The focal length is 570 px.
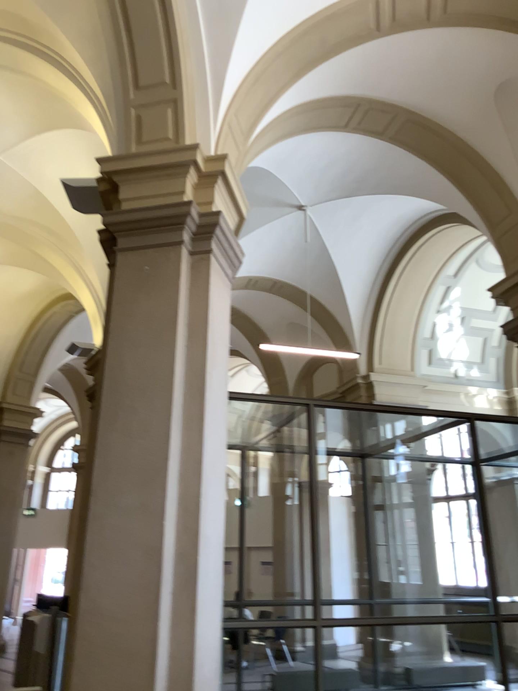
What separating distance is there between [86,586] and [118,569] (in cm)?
23

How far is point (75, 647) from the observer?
3545mm

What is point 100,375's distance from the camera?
4.21 metres

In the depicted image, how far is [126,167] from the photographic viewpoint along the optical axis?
464cm

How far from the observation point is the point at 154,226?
14.7 ft

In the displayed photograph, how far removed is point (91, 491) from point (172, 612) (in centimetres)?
95

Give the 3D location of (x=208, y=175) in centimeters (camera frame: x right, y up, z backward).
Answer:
(-43, 138, -468)

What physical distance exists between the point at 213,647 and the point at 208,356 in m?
1.96

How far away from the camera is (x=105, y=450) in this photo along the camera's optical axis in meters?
3.95

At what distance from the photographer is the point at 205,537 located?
380cm

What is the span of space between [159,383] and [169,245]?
3.69ft

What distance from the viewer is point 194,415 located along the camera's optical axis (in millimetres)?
4070

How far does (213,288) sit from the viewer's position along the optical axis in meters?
4.59

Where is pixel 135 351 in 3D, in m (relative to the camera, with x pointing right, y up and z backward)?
(-0.91, -0.05, -4.14)

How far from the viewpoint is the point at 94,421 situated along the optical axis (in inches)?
160

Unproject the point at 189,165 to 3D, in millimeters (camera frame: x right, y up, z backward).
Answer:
(-576, 1445, -4621)
